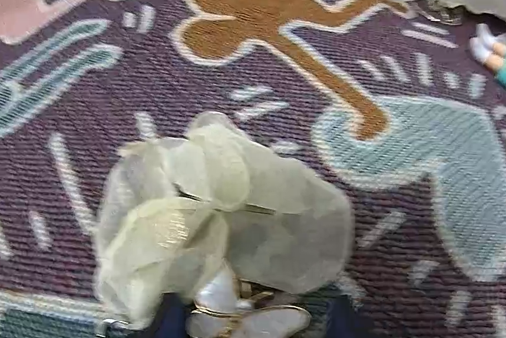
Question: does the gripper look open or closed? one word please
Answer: open

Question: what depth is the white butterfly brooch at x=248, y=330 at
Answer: Approx. 4.7 inches

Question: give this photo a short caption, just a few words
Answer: sheer fabric accessory on a patterned cloth

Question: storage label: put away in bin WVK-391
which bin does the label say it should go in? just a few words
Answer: bin WVK-391

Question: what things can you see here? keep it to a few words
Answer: pale sheer fabric flower, white and gold ornament, patterned woven cloth, doll-like legs

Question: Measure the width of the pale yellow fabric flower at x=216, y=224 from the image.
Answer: Approx. 3.8 inches

